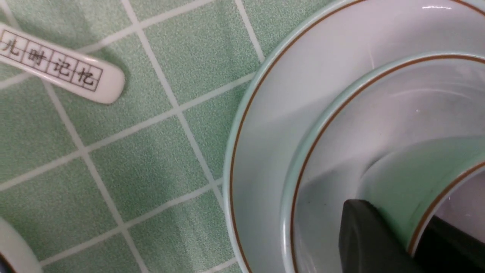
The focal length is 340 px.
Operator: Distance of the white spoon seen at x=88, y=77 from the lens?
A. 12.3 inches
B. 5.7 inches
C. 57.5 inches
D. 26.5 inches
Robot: B
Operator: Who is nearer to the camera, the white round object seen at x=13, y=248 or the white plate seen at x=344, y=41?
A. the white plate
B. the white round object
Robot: B
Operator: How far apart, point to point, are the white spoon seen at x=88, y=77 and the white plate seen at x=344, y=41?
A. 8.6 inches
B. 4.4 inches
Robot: B
